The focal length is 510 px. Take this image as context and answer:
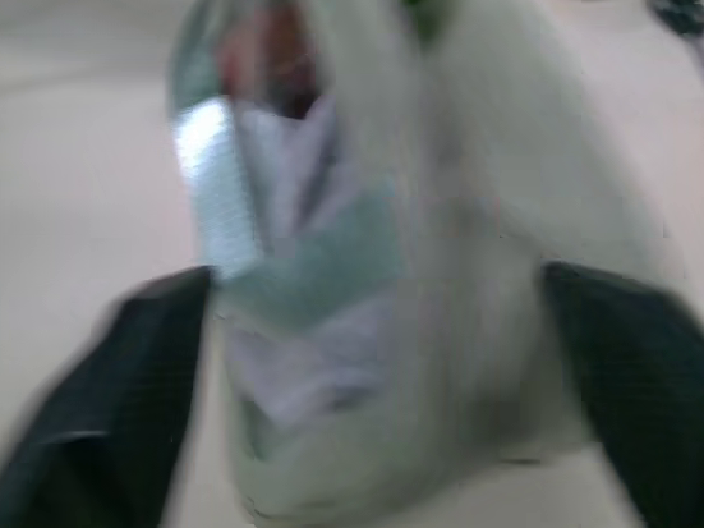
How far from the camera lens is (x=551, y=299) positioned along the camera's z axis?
0.090 metres

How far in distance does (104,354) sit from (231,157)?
0.155m

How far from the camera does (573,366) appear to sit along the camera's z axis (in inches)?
3.41

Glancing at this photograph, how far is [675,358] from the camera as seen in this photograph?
68 mm

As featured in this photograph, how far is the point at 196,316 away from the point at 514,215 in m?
0.067

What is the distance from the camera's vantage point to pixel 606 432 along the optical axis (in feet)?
0.260

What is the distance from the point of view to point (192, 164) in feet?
0.714

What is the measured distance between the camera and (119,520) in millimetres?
63

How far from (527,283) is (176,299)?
0.065 meters

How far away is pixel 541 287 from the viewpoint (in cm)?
9.5

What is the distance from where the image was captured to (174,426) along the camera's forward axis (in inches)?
2.89

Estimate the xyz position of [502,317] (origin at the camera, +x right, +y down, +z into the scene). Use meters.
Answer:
(0.028, 0.010, 0.096)

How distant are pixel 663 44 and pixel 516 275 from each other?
1.556ft

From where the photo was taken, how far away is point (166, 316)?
0.073 metres

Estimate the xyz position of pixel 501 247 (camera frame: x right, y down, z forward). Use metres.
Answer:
(0.030, -0.003, 0.103)

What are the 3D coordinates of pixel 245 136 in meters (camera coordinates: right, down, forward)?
(-0.047, -0.057, 0.222)
